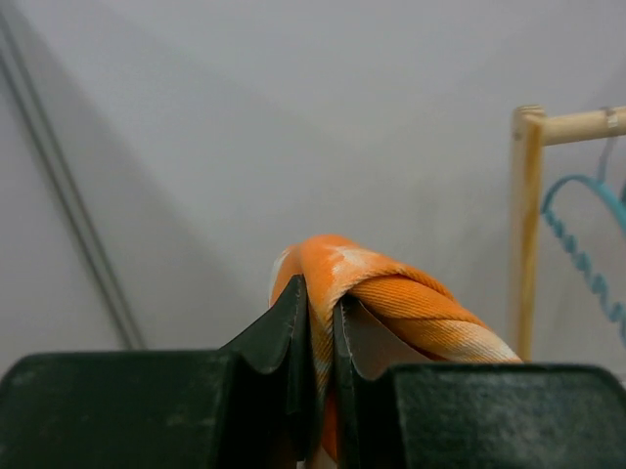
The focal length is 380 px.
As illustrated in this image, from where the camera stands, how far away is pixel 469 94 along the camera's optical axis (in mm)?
562

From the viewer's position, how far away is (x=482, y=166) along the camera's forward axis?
1.978 ft

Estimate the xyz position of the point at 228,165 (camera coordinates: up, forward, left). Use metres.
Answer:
(0.109, 0.598, 0.140)

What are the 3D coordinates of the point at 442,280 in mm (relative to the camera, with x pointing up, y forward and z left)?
(-82, 684, -223)

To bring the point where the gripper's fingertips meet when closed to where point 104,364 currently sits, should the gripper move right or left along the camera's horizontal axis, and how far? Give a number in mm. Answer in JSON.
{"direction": "left", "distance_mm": 20}

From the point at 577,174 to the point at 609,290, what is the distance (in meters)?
0.24

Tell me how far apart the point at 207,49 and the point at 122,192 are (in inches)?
10.36

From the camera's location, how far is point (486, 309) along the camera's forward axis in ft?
2.32

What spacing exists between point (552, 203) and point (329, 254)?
2.043 ft

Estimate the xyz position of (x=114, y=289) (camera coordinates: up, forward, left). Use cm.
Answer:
(-9.4, 65.6, 35.1)

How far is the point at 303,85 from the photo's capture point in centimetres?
55.1

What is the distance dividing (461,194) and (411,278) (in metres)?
0.55

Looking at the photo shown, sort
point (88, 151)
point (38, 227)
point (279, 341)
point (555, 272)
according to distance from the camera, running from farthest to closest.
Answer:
point (555, 272), point (88, 151), point (38, 227), point (279, 341)

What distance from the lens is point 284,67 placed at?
54.1 cm

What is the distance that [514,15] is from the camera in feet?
1.71

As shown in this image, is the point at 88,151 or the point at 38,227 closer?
the point at 38,227

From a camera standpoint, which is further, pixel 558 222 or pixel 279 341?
pixel 558 222

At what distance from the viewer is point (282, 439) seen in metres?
0.07

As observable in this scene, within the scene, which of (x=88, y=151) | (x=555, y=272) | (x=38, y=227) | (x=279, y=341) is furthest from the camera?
(x=555, y=272)

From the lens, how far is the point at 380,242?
0.66 m

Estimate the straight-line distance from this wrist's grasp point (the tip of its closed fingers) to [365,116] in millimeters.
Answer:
471

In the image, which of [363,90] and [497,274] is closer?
[363,90]

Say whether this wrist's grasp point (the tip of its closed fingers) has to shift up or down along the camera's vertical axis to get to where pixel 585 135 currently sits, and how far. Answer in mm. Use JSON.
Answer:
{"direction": "up", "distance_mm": 118}

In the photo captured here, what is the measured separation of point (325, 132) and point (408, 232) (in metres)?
0.22

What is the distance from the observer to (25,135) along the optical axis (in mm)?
505

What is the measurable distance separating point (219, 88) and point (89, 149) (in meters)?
0.23

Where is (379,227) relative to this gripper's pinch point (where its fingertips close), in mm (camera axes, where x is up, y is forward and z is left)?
(33, 495, -102)
